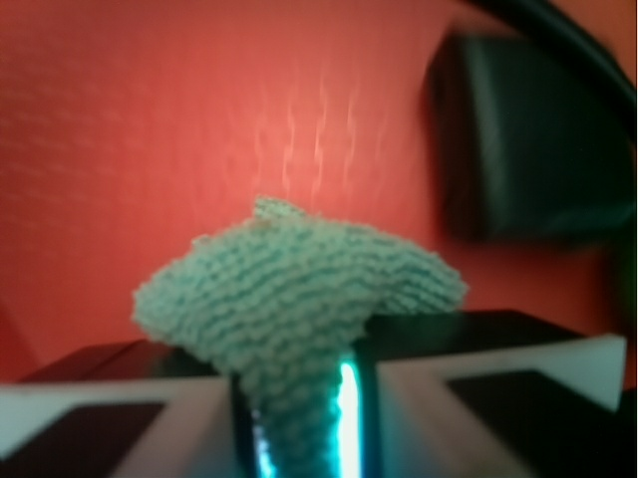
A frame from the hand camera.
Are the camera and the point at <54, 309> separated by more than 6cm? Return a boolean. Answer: true
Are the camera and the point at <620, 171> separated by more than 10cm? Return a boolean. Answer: false
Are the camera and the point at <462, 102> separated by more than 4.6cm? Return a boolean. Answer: true
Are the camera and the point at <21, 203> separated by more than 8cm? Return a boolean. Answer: true
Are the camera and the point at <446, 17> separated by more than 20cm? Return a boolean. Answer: false
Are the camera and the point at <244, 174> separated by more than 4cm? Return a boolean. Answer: true
